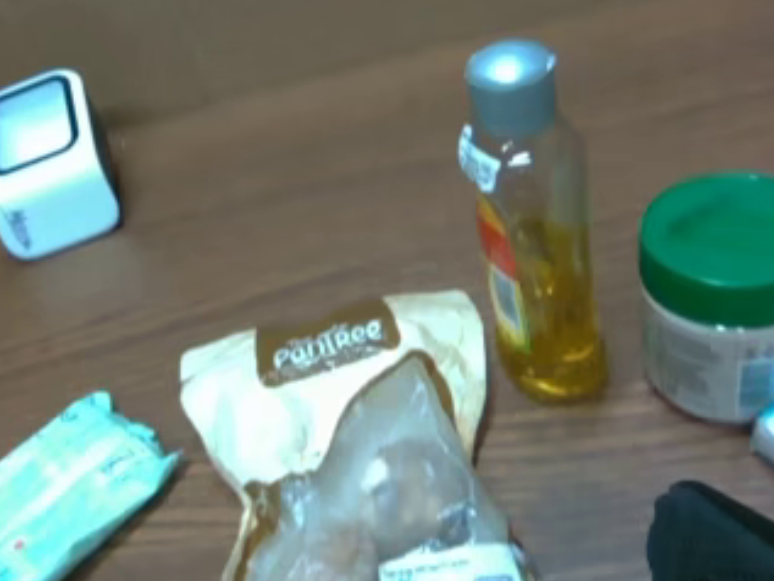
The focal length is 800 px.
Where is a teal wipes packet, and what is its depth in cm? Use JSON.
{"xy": [50, 501], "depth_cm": 37.6}
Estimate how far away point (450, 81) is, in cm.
60.2
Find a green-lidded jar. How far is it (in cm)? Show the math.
Position in the image: (738, 228)
Edge pixels: (737, 172), (737, 421)
Apparent size = 421 - 172 = 249 px
True size ~ 9.9 cm
Distance from the camera = focal length * true size / apparent size = 800 * 9.9 / 249 = 31.8 cm
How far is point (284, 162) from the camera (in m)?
0.59
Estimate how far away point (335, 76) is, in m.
0.67
